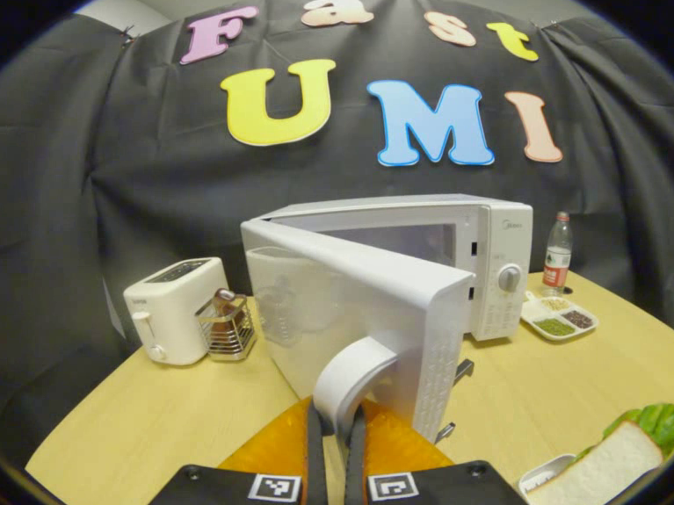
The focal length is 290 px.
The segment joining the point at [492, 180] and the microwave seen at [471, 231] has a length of 502 millimeters.
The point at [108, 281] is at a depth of 743 millimeters.
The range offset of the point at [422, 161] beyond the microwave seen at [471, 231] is 352 millimeters.
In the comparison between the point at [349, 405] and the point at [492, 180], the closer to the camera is the point at [349, 405].
